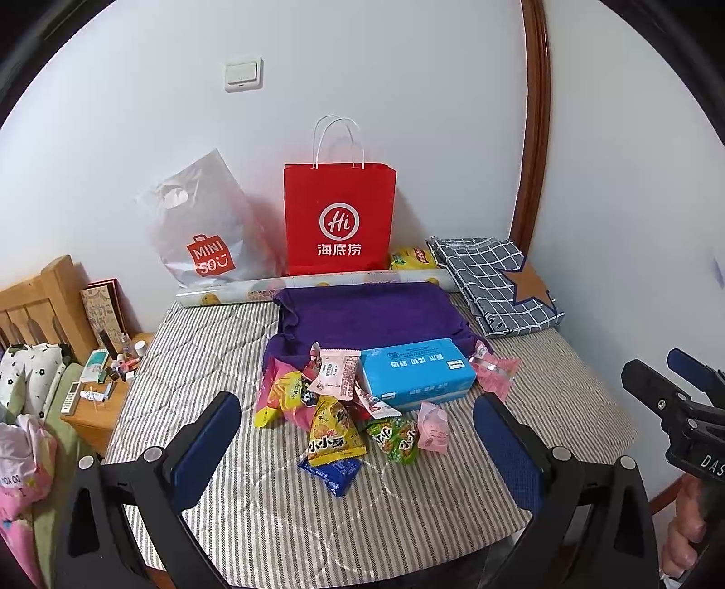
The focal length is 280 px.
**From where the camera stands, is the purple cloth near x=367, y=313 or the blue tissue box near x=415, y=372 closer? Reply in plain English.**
Closer: the blue tissue box

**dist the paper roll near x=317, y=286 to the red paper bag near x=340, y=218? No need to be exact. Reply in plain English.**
152 millimeters or so.

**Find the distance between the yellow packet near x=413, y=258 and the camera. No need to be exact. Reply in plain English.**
The yellow packet near x=413, y=258 sits about 693 millimeters away.

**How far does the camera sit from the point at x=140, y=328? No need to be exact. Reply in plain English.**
I'd say 724 millimeters.

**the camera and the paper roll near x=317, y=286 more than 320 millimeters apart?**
Yes

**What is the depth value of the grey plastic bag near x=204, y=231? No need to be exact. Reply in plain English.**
Roughly 477 millimeters from the viewpoint.

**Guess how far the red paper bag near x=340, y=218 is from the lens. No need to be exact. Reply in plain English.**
It's about 561 millimeters away.

